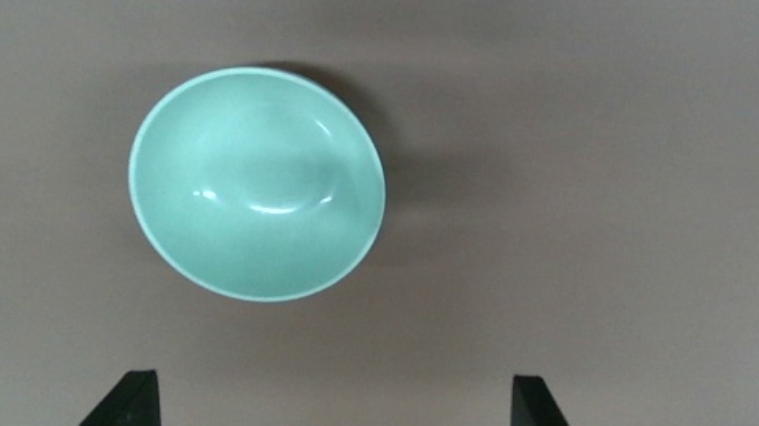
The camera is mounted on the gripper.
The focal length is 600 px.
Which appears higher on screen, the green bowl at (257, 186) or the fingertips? the green bowl at (257, 186)
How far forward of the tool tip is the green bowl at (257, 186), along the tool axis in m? 0.206
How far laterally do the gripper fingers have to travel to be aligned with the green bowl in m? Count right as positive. -0.062
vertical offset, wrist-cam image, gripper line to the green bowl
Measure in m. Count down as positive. -0.026
